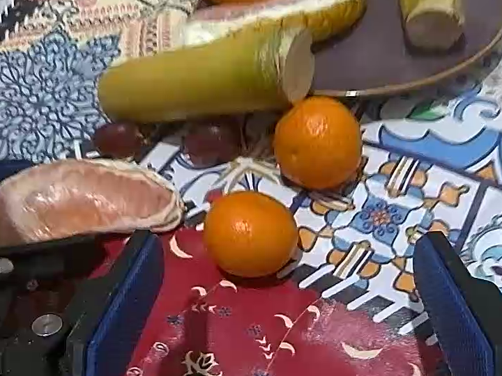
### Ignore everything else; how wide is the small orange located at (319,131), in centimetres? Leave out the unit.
3

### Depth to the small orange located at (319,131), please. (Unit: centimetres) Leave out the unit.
17

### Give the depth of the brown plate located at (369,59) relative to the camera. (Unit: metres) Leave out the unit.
0.23

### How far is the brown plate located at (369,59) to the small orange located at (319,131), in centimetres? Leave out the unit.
8

